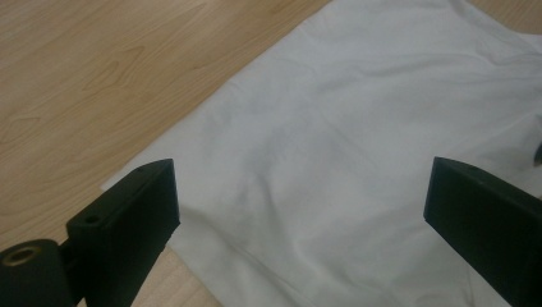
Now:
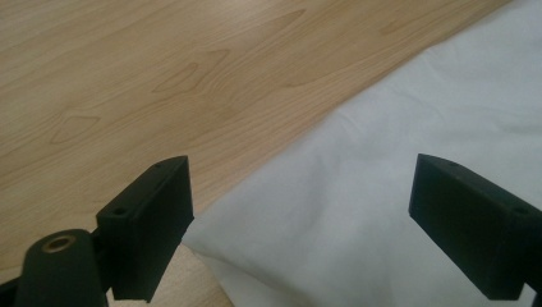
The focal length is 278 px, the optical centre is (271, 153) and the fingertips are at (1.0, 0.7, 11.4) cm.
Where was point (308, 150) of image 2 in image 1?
[202, 112]
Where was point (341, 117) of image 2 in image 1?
[231, 84]
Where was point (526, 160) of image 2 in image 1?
[384, 96]
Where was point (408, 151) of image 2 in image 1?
[289, 103]
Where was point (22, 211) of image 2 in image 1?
out of view
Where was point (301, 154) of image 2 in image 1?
[198, 117]
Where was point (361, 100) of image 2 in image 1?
[247, 69]
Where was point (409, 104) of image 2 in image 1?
[288, 66]
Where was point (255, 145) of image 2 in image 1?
[170, 118]
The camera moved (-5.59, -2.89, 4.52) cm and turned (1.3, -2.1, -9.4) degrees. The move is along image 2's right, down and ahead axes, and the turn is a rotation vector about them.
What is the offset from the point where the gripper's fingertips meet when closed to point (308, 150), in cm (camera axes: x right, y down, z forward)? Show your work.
Same point in image 1: (202, 112)
Lens distortion: small
With the camera's turn undone = (202, 112) rotated by (-1.3, 2.1, 9.4) degrees = (220, 109)
Disparity in x = 220 - 308 = -88 px
Pixels from centre = 220 - 271 = -51 px
Depth = (focal length * move right - pixels from centre * move ahead) / disparity = (278 * (-5.59) - (-51) * 4.52) / (-88) = (-1554.02 - (-230.52)) / (-88) = -1323.5 / (-88) = 15.0 cm
Right of the camera = (x - centre x) * depth / focal length = (308 - 271) * 15.0 / 278 = 2.0 cm
Down from the camera = (y - centre y) * depth / focal length = (150 - 153) * 15.0 / 278 = -0.2 cm
From the fingertips = (right, down, depth) - fingertips = (2.0, -0.2, 15.0) - (1.0, 0.7, 11.4) = (1.0, -0.9, 3.6) cm
Would closing now pinch that exact spot? no
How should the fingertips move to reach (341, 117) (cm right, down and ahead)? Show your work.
Same point in image 1: (231, 84)
Lens distortion: small
With the camera's turn undone = (231, 84) rotated by (-1.3, 2.1, 9.4) degrees = (253, 86)
Disparity in x = 253 - 341 = -88 px
Pixels from centre = 253 - 271 = -18 px
Depth = (focal length * move right - pixels from centre * move ahead) / disparity = (278 * (-5.59) - (-18) * 4.52) / (-88) = (-1554.02 - (-81.36)) / (-88) = -1472.66 / (-88) = 16.7 cm
Right of the camera = (x - centre x) * depth / focal length = (341 - 271) * 16.7 / 278 = 4.2 cm
Down from the camera = (y - centre y) * depth / focal length = (117 - 153) * 16.7 / 278 = -2.2 cm
From the fingertips = (right, down, depth) - fingertips = (4.2, -2.2, 16.7) - (1.0, 0.7, 11.4) = (3.2, -2.9, 5.3) cm
Would closing now pinch that exact spot? no
